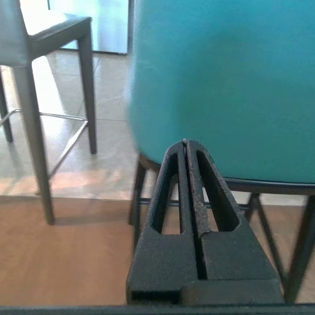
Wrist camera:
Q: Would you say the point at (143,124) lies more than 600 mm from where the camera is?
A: no
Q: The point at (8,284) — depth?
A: 77.5 cm
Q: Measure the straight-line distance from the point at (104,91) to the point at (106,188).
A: 89.6 cm
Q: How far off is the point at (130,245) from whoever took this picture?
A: 92.0 cm
